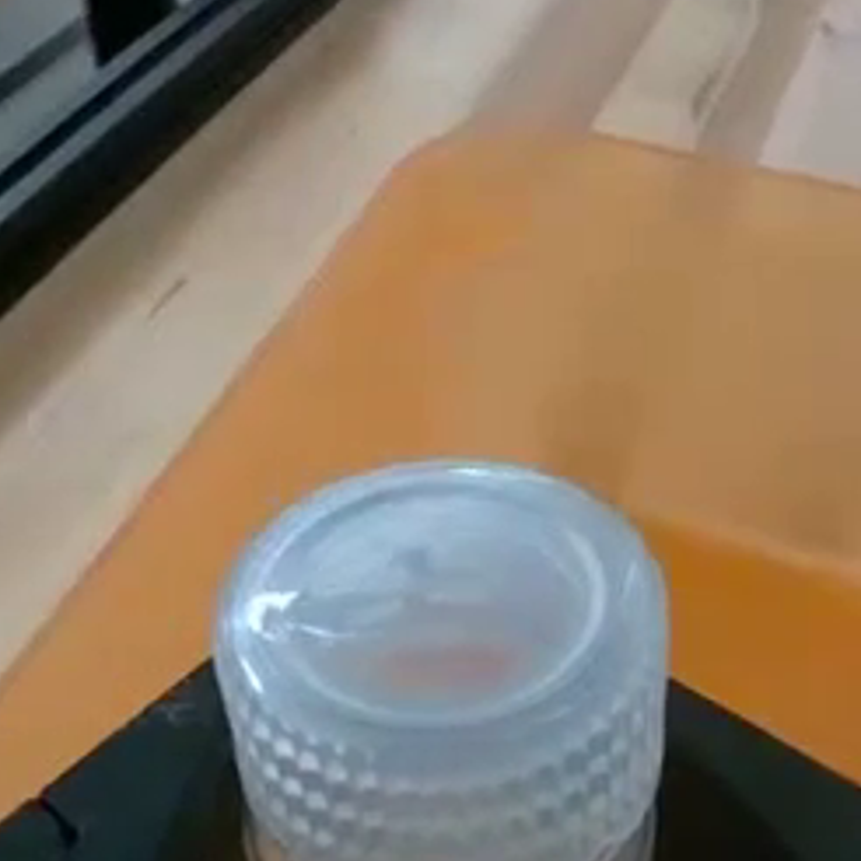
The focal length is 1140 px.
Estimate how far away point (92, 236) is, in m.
0.28
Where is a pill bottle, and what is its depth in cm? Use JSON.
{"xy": [442, 782], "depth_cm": 7.6}
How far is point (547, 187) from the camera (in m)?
0.17
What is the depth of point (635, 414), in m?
0.20
